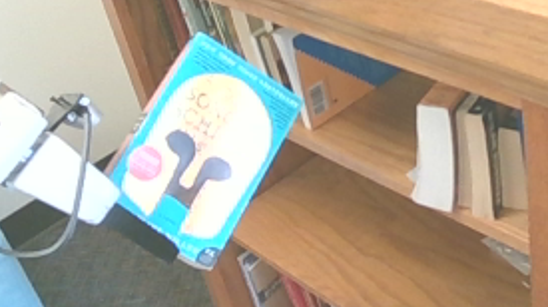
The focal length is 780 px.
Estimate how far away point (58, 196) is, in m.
0.63
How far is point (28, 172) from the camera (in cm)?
62.3
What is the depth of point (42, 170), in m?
0.62
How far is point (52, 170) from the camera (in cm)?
62.7
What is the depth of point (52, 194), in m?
0.62
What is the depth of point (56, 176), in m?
0.63
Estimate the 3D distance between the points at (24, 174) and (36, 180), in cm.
1.1
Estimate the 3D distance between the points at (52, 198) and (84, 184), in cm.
2.6
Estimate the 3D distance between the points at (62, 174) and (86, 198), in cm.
2.7
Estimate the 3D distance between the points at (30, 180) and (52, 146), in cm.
3.1
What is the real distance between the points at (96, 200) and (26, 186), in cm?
5.4
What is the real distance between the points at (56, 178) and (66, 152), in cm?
2.2
